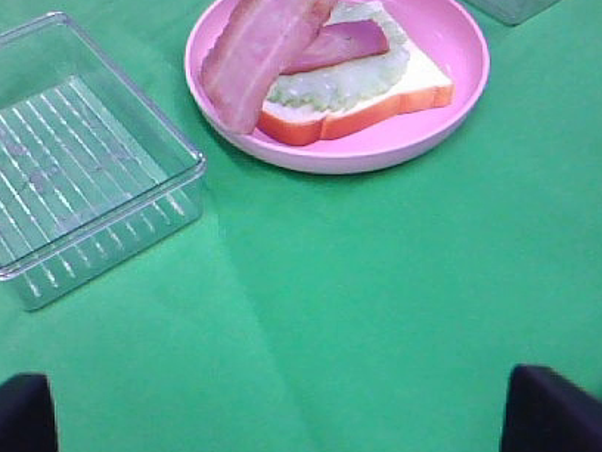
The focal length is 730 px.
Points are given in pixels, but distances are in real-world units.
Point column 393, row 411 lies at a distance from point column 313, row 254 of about 4.2 inches.
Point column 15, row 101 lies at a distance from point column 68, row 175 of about 3.5 inches.
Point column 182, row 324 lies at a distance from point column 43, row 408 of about 11.8 inches.
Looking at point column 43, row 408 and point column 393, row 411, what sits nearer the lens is point column 43, row 408.
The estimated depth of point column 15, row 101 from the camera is 20.8 inches.
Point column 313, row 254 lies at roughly 17.4 inches from the camera.
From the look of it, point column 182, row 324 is 16.2 inches from the camera.
